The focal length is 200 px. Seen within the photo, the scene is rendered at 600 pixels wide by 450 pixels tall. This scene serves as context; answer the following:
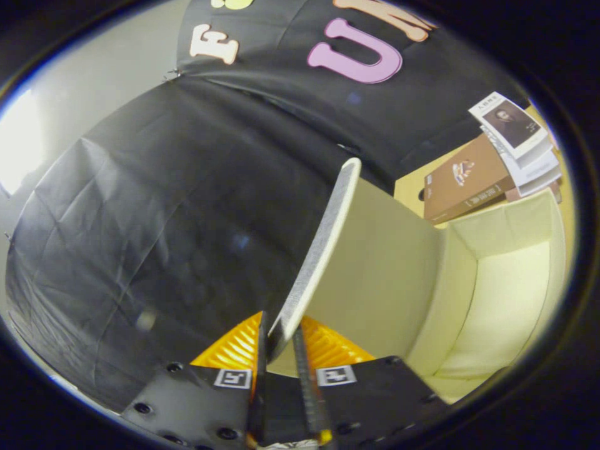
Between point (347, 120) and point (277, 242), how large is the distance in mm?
647

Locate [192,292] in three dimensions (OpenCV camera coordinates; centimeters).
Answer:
(-30.4, 22.0, 50.0)

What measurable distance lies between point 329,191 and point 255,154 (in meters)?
0.312

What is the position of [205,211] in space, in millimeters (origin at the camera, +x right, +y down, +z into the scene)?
(-288, -50, 580)

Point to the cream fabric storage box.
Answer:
(500, 300)

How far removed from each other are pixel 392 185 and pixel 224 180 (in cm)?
74.3

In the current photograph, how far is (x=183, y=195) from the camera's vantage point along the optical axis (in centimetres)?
56.3

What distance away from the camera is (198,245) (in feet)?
1.790

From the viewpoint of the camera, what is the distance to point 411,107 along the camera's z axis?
562mm

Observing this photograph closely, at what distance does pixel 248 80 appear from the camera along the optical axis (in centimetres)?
69.6

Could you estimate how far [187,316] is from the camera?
1.546ft

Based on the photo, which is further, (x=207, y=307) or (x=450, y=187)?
(x=207, y=307)

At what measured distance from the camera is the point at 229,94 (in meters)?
0.701

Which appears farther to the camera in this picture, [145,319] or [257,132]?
[257,132]

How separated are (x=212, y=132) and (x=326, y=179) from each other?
0.489m

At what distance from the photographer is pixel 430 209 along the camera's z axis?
474 millimetres

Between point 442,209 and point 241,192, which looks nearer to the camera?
point 442,209

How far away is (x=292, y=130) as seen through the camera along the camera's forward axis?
761 millimetres
